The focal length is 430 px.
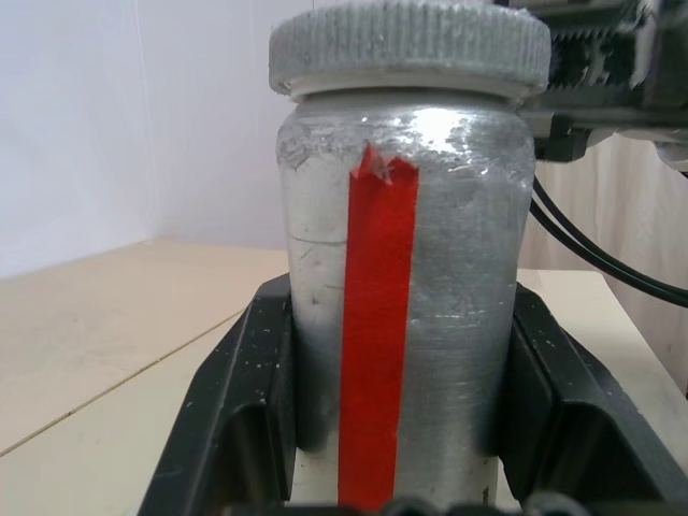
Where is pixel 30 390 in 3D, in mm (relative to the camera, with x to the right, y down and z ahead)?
(-229, 96, 306)

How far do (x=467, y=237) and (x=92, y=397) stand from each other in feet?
1.08

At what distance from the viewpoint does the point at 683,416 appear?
271 mm

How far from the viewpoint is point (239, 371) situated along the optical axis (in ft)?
0.20

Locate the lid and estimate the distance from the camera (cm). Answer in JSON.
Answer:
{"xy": [410, 48], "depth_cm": 5.5}

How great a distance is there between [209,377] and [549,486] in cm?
5.3

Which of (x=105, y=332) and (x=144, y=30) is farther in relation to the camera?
(x=144, y=30)

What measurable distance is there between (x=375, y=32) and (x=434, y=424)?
0.189 feet

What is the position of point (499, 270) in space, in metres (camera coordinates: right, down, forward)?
(0.023, 0.002, 0.063)

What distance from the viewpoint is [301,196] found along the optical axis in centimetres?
6.5

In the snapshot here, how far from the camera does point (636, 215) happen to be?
848mm

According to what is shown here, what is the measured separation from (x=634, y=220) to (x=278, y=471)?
100.0 centimetres

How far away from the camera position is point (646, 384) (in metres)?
0.31

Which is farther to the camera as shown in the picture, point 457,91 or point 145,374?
point 145,374

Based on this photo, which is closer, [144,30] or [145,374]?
[145,374]

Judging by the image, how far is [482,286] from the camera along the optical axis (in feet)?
0.20

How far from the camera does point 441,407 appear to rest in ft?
0.21

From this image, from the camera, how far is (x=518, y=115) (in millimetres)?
65
